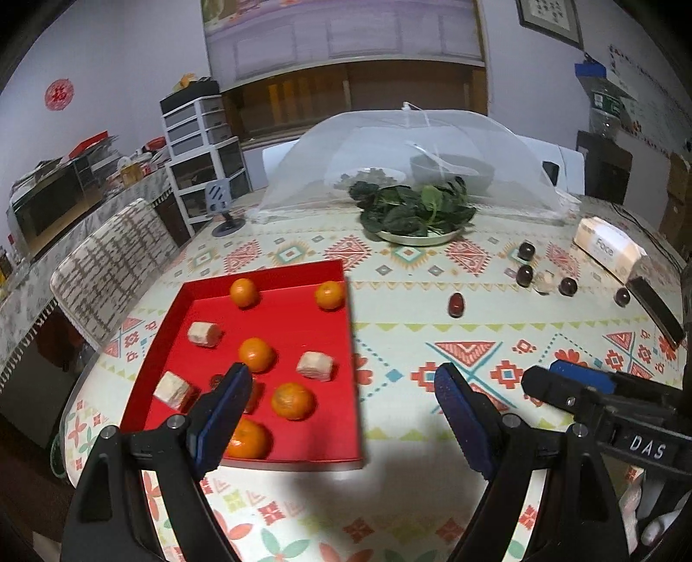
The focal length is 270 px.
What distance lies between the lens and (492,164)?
451mm

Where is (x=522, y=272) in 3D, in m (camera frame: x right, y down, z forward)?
(0.236, -0.028, 0.295)

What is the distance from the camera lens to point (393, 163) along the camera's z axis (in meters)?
0.549

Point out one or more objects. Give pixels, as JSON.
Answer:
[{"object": "red tray", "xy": [352, 388]}]

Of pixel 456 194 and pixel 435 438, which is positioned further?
pixel 456 194

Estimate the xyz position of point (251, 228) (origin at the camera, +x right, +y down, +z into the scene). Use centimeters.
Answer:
(-19.6, -13.6, 52.4)

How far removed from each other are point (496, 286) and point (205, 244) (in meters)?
0.544

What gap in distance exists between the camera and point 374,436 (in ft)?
0.641

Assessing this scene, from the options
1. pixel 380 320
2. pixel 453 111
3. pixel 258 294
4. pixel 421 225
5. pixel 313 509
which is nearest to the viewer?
pixel 313 509

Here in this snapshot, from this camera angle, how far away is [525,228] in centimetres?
41.8

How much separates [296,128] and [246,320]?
1522 mm

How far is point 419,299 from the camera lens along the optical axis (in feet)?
1.021

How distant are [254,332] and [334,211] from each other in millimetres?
328

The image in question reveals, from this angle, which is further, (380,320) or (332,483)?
(380,320)

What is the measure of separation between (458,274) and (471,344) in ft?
0.388

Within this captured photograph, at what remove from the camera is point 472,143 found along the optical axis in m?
0.465

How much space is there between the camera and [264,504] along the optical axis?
15.3cm

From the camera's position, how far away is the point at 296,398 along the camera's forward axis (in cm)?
19.9
